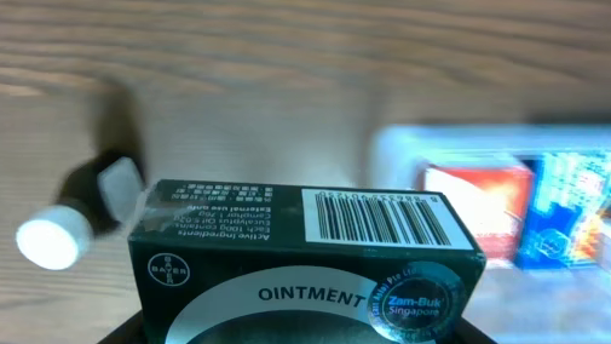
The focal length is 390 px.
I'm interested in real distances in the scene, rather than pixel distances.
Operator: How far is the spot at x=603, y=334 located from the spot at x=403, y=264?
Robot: Roughly 43.8 cm.
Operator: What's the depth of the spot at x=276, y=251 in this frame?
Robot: Roughly 6.5 cm.
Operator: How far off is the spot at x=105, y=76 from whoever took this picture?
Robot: Roughly 28.7 cm.
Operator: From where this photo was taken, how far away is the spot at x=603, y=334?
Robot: Roughly 38.3 cm.
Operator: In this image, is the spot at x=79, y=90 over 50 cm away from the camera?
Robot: Nope.
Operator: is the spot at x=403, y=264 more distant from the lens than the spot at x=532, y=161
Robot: Nope.
